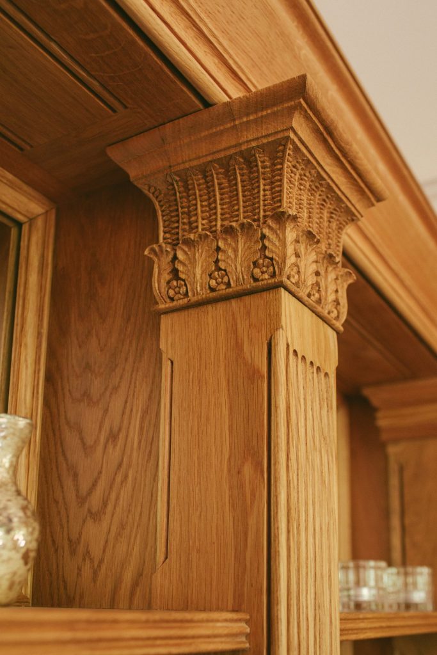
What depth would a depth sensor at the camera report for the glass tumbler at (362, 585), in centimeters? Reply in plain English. 163 centimetres, roughly.
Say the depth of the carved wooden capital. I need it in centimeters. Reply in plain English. Estimated at 113 centimetres.
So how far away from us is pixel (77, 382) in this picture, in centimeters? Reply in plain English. Roughly 120 centimetres.
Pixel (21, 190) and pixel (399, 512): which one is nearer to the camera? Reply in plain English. That's pixel (21, 190).
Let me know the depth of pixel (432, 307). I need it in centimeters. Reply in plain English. 180 centimetres or so.
